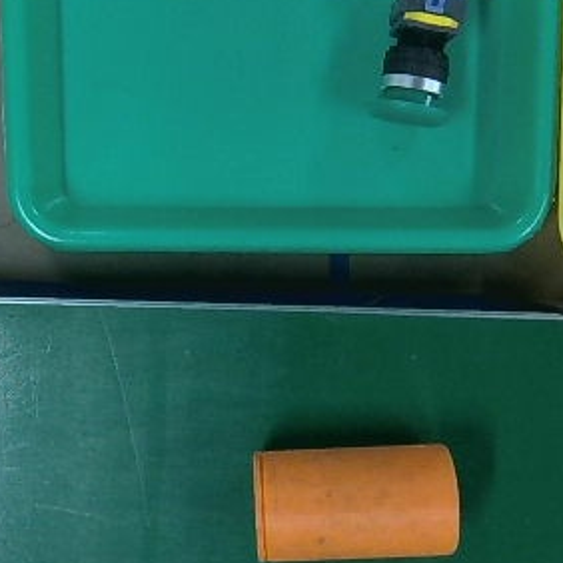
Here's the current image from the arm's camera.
From this photo, how wide is the orange cylinder at (350, 502)? Answer in centimeters.
Answer:
4.5
Quick question, how long is the orange cylinder at (350, 502)? Answer in centimeters.
Answer:
8.2
I want to know how far the orange cylinder at (350, 502) is from the camera. Answer in centimeters.
Answer:
37.9
